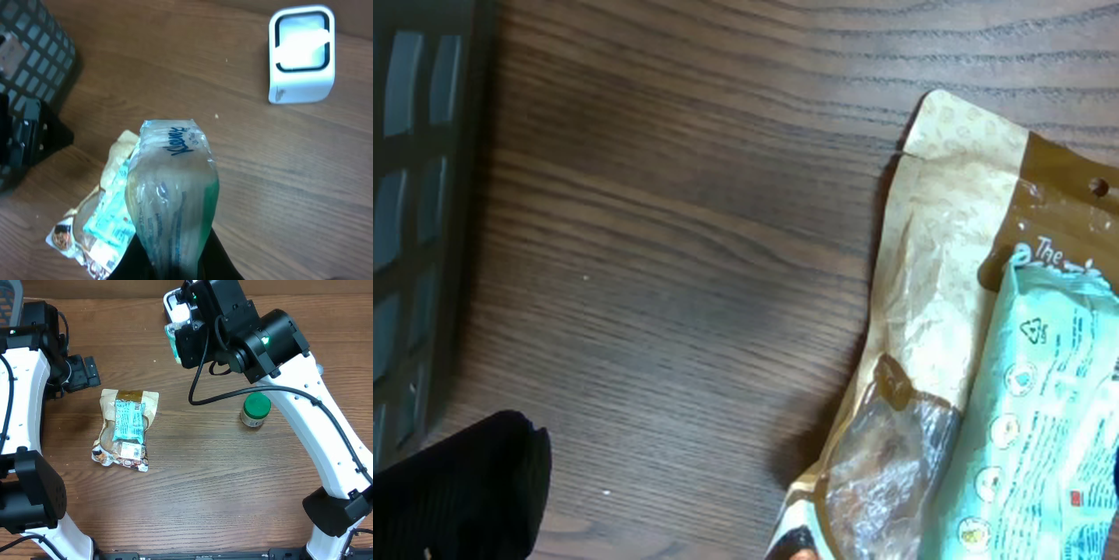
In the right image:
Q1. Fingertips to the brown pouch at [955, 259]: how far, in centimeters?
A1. My estimate: 13 cm.

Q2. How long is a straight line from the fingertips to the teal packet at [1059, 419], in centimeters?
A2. Around 14 cm, I'd say.

